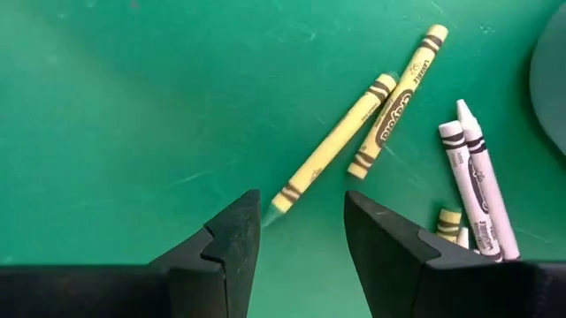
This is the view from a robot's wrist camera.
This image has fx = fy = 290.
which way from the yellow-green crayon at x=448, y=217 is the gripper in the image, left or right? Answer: left
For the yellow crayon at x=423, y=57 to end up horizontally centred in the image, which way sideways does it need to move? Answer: left
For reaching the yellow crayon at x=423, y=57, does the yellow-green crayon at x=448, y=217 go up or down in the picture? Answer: up
